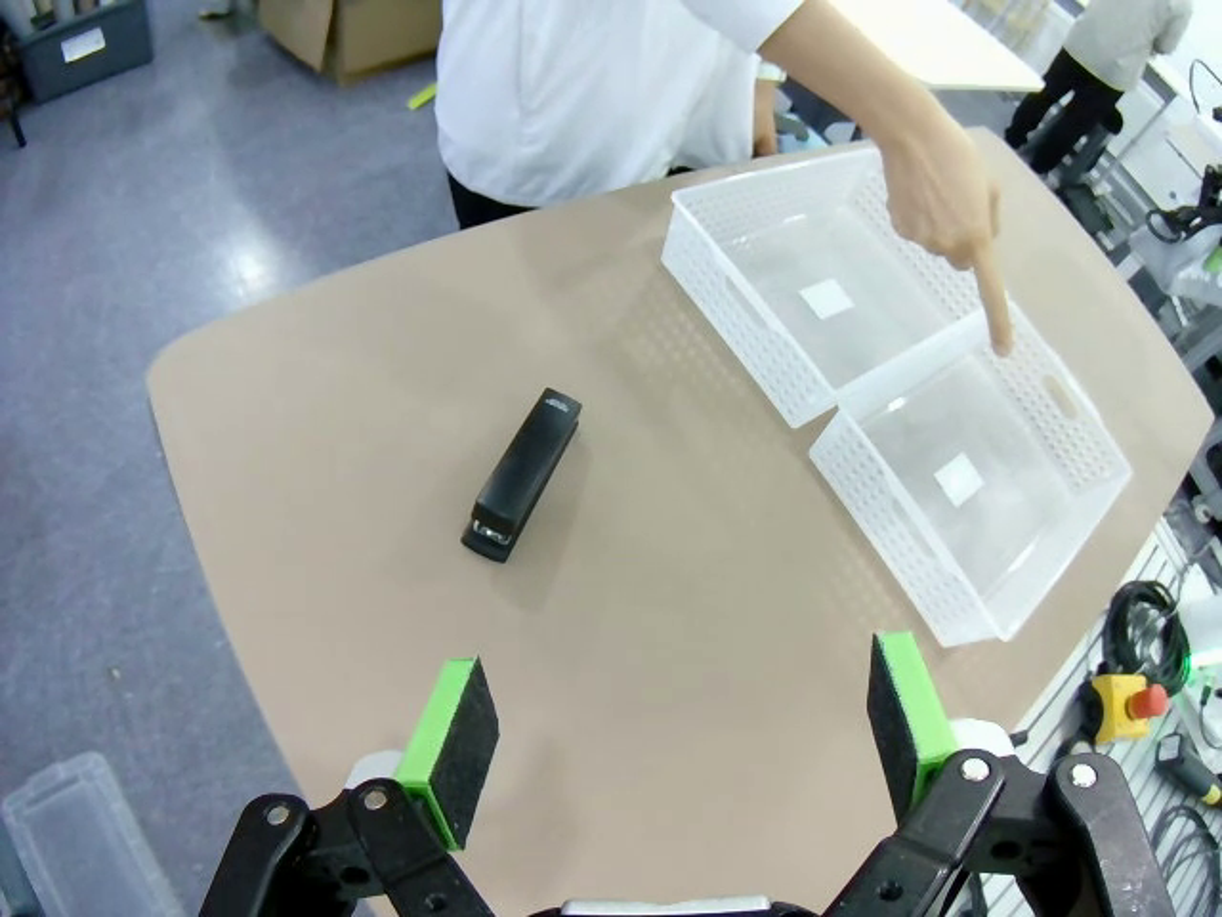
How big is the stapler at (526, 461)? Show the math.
Physical size ≈ 12.0 cm
Endpoints: (478, 555), (562, 394)
Apparent size = √((562 − 478)² + (555 − 394)²) = 182 px
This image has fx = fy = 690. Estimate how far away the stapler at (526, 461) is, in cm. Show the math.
Distance = focal length × physical size ÷ apparent size = 690 × 12.0 ÷ 182 = 45.5 cm
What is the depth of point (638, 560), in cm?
46.9
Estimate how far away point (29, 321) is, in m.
1.315
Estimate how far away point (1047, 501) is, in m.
0.591
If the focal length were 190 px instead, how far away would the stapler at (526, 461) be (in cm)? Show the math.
Distance = focal length × physical size ÷ apparent size = 190 × 12.0 ÷ 182 = 12.5 cm
